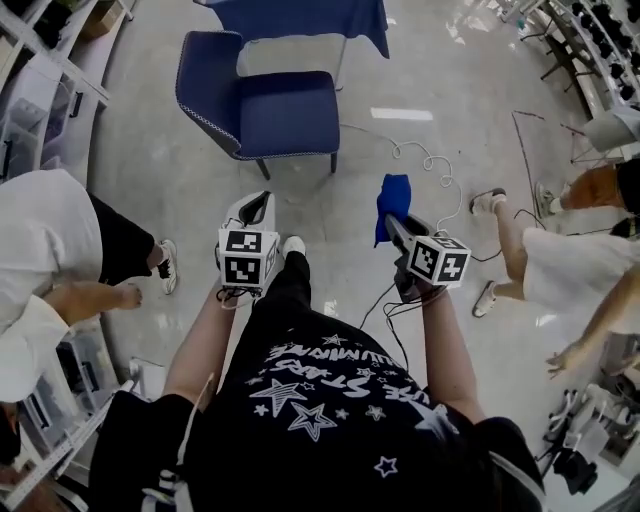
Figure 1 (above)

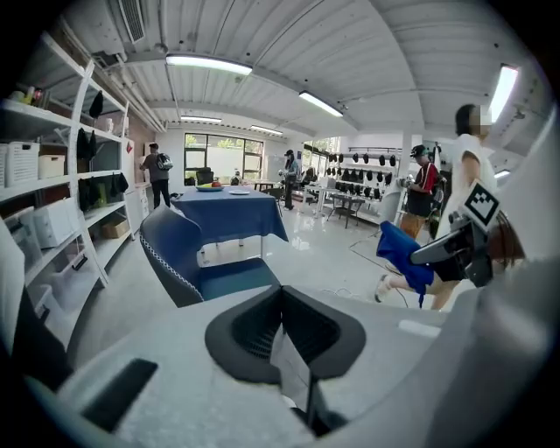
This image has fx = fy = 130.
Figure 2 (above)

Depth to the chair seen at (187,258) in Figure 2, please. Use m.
around 0.48m

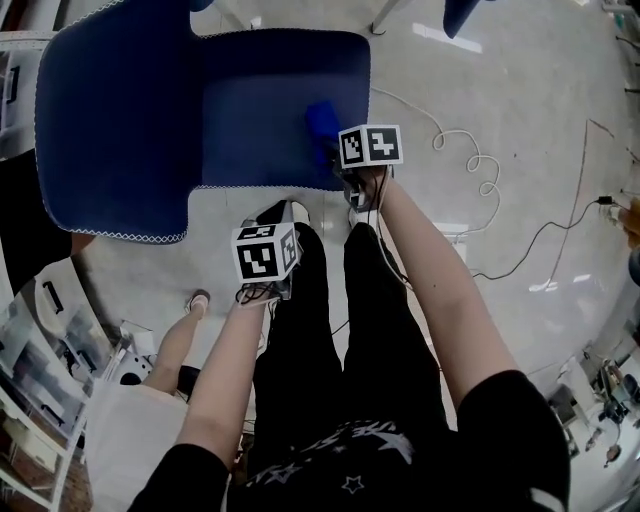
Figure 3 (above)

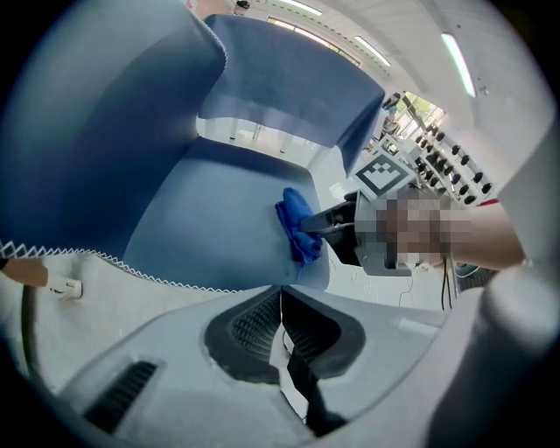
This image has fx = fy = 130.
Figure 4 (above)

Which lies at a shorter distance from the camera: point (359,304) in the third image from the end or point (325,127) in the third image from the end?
point (359,304) in the third image from the end

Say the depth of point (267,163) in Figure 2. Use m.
around 5.52m

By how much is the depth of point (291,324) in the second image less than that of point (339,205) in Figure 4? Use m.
0.09m

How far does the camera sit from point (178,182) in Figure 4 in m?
around 0.23m

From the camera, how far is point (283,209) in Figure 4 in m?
around 0.27m

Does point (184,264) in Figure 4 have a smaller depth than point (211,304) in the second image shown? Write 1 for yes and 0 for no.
0

